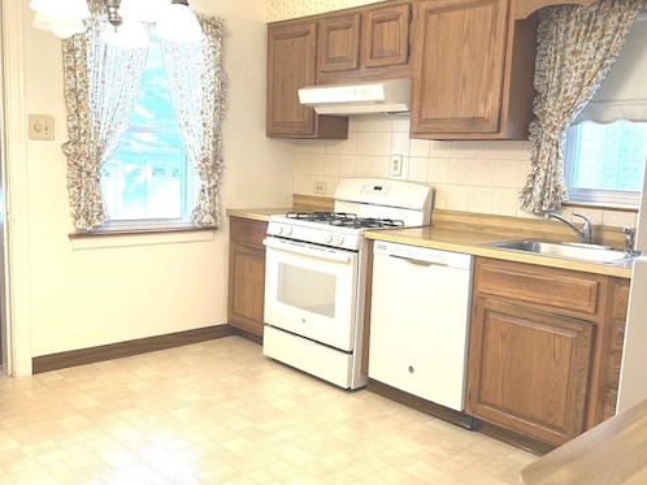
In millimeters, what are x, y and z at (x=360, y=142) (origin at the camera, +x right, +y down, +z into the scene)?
(244, -657, 4016)

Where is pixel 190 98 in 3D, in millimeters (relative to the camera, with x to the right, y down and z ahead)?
(-831, -901, 3842)

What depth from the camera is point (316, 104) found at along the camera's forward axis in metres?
3.75

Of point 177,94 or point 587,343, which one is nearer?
point 587,343

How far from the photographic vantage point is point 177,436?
2705 millimetres

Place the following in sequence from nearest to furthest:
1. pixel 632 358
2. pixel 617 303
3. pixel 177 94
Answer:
pixel 632 358
pixel 617 303
pixel 177 94

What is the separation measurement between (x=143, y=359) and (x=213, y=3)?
2271 millimetres

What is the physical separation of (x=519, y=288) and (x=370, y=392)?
1119mm

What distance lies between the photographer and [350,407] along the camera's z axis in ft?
10.2

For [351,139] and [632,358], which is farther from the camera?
[351,139]

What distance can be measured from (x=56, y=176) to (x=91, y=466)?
165cm

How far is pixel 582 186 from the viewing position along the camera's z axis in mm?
3091

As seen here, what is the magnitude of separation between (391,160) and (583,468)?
3.10 meters

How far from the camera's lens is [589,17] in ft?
9.26

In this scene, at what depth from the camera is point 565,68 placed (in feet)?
9.58

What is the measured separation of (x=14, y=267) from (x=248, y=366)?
1.40 m

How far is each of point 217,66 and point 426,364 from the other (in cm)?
229

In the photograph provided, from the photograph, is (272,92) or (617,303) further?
(272,92)

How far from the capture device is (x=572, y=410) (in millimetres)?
2441

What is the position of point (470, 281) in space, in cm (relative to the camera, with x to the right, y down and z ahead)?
(66, 18, 274)

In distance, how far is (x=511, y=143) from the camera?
3203 mm

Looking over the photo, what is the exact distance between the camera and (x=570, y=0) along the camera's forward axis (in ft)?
8.85

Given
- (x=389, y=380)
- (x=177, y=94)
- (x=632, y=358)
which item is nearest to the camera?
(x=632, y=358)
